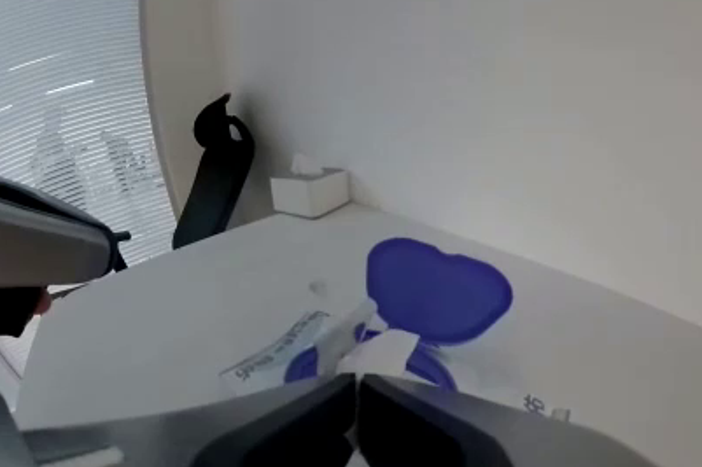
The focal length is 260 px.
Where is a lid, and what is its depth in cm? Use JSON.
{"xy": [440, 289], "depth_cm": 19.0}
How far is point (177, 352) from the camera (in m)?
0.211
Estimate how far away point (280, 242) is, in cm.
40.3
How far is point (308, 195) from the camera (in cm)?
46.0
